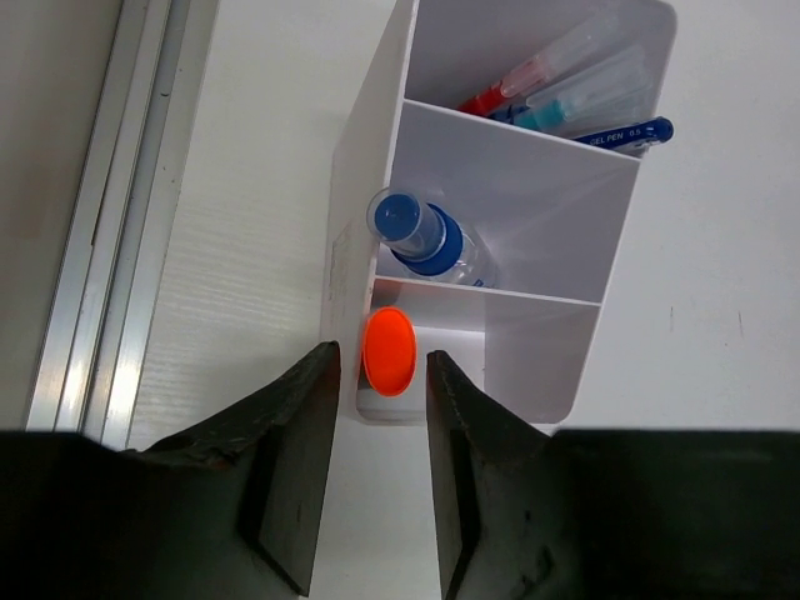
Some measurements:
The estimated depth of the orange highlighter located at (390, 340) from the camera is 14.0 cm.
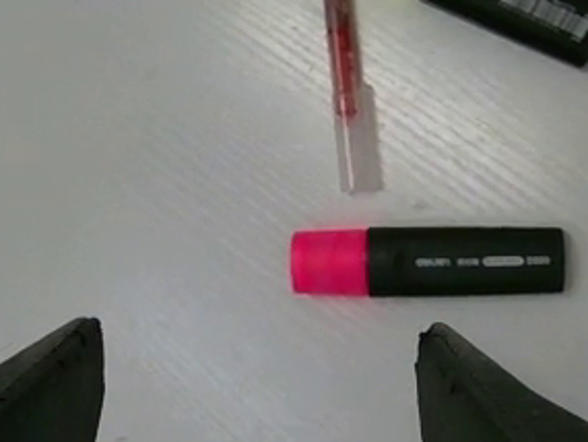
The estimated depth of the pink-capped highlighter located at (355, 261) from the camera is 31.4 cm.
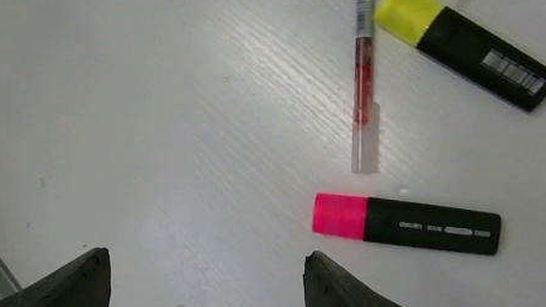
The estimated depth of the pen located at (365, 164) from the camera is 30.4 cm.
